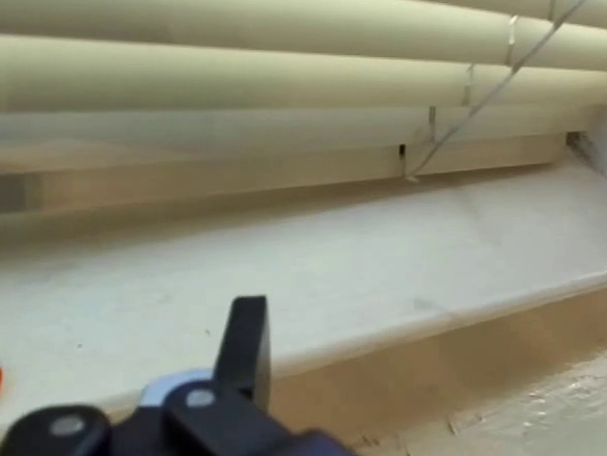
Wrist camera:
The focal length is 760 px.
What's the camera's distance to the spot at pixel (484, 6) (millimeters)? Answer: Approx. 220 mm.
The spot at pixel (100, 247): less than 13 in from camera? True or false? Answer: True.
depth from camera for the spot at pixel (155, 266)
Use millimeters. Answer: Approx. 205 mm.
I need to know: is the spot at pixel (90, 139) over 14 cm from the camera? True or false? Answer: True.
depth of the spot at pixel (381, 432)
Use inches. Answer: Approx. 11.8 in.
